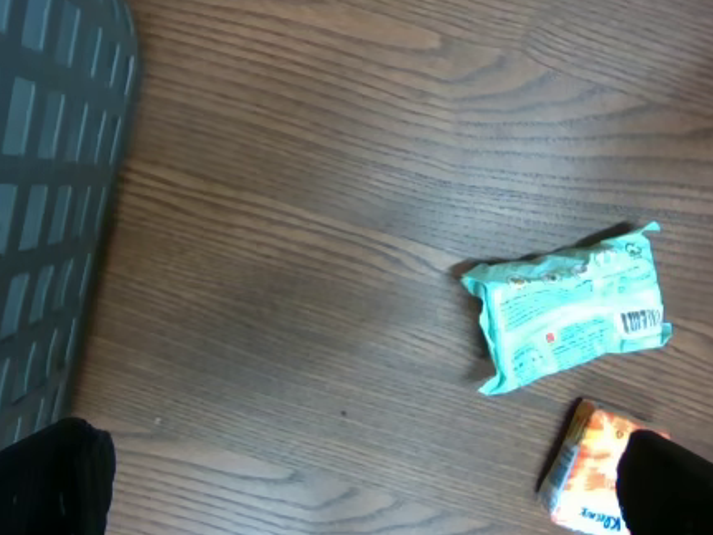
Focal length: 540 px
<question>Depth of the spot at pixel 472,335 from the viewer?
Options: 12.3 cm | 7.4 cm | 20.4 cm | 33.8 cm</question>
<answer>33.8 cm</answer>
<question>Depth of the spot at pixel 457,317 from the viewer?
Options: 228.6 cm | 120.7 cm | 33.6 cm | 63.7 cm</question>
<answer>33.6 cm</answer>
<question>Depth of the spot at pixel 300,335 from the viewer?
Options: 6.4 cm | 11.2 cm | 19.4 cm | 33.7 cm</question>
<answer>33.7 cm</answer>
<question>Depth of the spot at pixel 76,60 from the viewer?
Options: 94.0 cm | 44.9 cm | 21.5 cm</question>
<answer>21.5 cm</answer>
